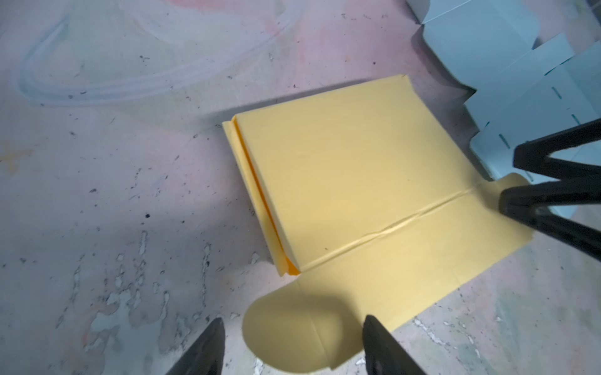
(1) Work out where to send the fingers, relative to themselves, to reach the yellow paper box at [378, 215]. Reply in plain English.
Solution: For the jaws to reach the yellow paper box, they need to travel 5.2 centimeters to the right, 2.7 centimeters up and 4.6 centimeters forward.
